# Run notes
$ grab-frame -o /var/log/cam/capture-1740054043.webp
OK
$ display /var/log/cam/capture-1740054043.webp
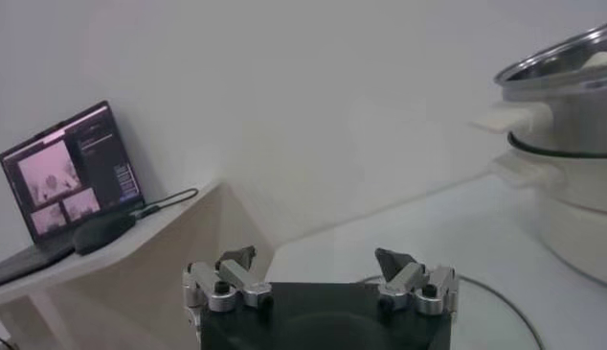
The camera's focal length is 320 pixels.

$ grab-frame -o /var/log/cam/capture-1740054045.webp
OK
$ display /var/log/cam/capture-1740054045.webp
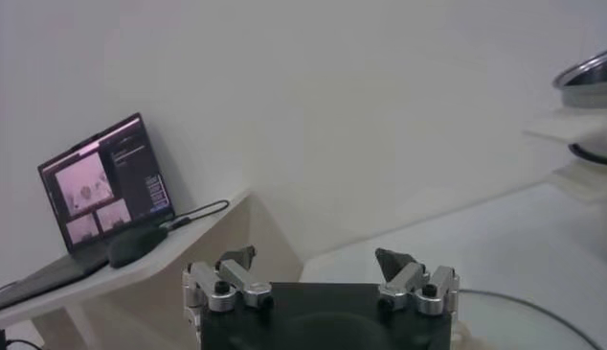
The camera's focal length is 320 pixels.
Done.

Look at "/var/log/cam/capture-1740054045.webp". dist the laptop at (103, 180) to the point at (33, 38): 373 mm
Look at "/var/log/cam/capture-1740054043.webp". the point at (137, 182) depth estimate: 724 mm
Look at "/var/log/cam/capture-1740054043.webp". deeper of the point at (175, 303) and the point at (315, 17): the point at (175, 303)
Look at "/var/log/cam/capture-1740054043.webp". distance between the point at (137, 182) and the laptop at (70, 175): 178 mm
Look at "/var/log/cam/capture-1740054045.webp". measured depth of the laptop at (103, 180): 762 mm
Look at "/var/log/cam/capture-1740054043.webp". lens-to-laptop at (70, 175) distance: 750 mm
